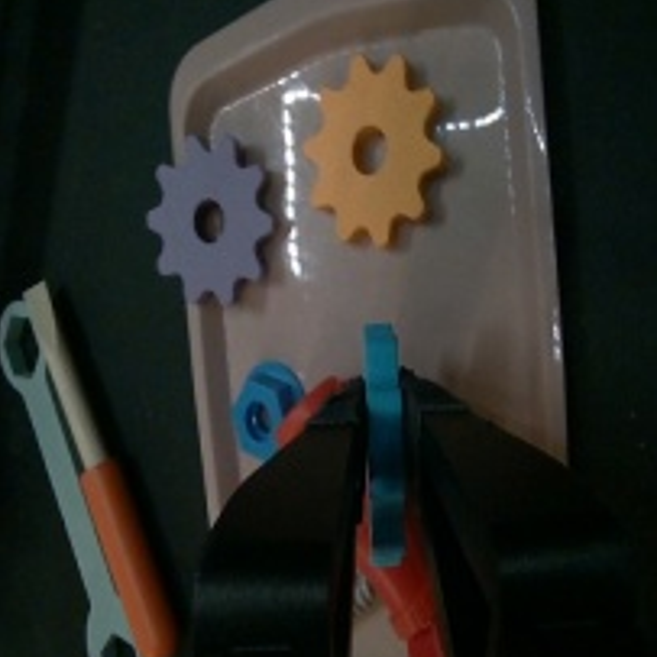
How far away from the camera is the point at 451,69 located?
173mm

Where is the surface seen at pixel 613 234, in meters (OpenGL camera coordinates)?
(0.089, 0.022, -0.154)

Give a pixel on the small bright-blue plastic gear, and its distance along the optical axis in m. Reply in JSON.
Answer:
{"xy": [380, 419], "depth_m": 0.121}

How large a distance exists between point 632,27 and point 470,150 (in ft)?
0.177

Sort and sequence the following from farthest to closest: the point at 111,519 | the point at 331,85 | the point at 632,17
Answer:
the point at 111,519, the point at 331,85, the point at 632,17

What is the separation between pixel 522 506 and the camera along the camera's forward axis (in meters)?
0.077

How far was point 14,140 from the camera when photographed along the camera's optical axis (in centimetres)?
28.5

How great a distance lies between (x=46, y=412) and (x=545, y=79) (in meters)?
0.258

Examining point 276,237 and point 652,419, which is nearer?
point 652,419

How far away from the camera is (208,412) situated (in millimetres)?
220

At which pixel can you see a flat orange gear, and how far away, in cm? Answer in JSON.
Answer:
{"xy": [380, 147], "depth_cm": 18.4}

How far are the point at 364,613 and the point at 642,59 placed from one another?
0.566 feet

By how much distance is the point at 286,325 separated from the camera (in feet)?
0.687

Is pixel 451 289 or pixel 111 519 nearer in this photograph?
pixel 451 289

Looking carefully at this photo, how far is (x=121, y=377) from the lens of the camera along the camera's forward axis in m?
0.257

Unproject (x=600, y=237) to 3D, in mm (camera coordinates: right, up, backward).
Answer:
(86, 21, -155)

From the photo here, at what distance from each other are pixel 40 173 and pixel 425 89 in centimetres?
21.1

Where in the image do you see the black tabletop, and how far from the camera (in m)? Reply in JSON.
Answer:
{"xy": [40, 121], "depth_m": 0.274}

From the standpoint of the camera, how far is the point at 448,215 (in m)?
0.176

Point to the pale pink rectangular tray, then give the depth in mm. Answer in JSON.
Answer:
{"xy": [490, 121], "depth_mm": 168}

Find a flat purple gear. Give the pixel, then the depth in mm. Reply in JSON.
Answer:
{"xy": [215, 211], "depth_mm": 218}

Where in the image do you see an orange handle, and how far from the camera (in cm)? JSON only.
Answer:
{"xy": [92, 470], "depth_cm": 25.0}

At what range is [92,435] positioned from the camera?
254 mm
